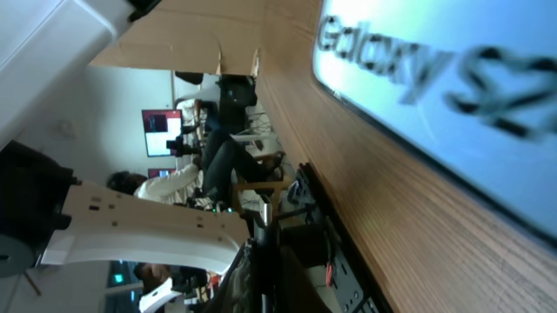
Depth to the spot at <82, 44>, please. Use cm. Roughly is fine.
15 cm

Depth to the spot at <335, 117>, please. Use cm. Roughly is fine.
43 cm

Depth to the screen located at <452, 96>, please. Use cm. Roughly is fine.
25 cm

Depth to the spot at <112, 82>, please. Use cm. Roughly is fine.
353 cm

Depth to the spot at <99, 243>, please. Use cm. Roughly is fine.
27 cm

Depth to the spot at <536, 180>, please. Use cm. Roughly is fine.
19 cm

